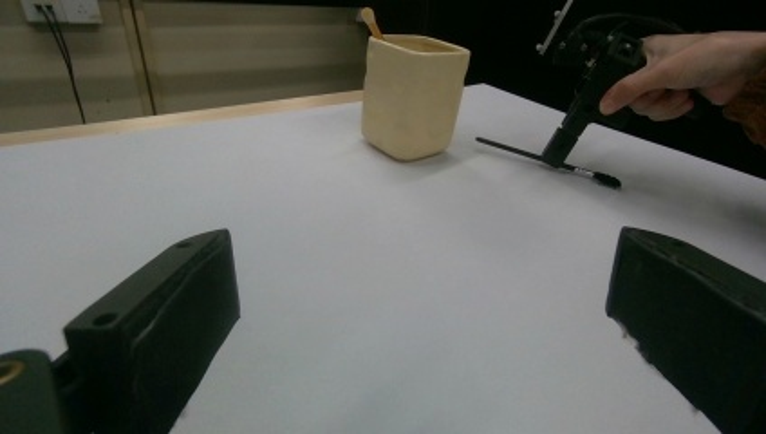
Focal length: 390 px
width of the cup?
3.9 in

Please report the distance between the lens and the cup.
13.8 in

